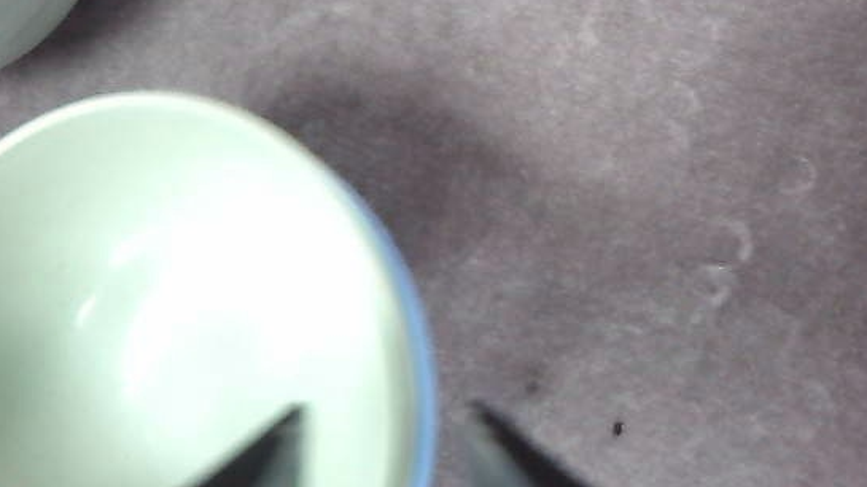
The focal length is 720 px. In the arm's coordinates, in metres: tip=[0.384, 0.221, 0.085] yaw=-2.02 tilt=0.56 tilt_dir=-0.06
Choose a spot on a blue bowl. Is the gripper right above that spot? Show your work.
Blue bowl: pixel (425, 366)
Where the gripper would land: (415, 415)
Error right in the picture ≈ 0.002 m
Error up in the picture ≈ 0.011 m
Picture right, in the arm's axes = (cos(yaw), sin(yaw)) = (cos(-2.02), sin(-2.02)) = (-0.434, -0.901)
Picture up, in the arm's axes = (-sin(yaw), cos(yaw)) = (0.901, -0.434)
Move = error right × picture right + error up × picture up = 0.002 × (-0.434, -0.901) + 0.011 × (0.901, -0.434) = (0.009, -0.007) m
Target = tip + move = (0.384, 0.221) + (0.009, -0.007) = (0.393, 0.214) m
Distance to move = √(0.009² + (-0.007)²) = 0.011 m
Lined up (within 0.02 m)? 0.011 < 0.02, so yes
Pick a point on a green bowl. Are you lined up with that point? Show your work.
Green bowl: pixel (136, 349)
Where the gripper would land: (415, 415)
Error right in the picture ≈ -0.091 m
Error up in the picture ≈ 0.017 m
Picture right, in the arm's axes = (cos(yaw), sin(yaw)) = (cos(-2.02), sin(-2.02)) = (-0.434, -0.901)
Picture up, in the arm's axes = (-sin(yaw), cos(yaw)) = (0.901, -0.434)
Move = error right × picture right + error up × picture up = -0.091 × (-0.434, -0.901) + 0.017 × (0.901, -0.434) = (0.055, 0.075) m
Target = tip + move = (0.384, 0.221) + (0.055, 0.075) = (0.439, 0.296) m
Distance to move = √(0.055² + 0.075²) = 0.093 m
Lined up (within 0.02 m)? 0.093 ≥ 0.02, so no
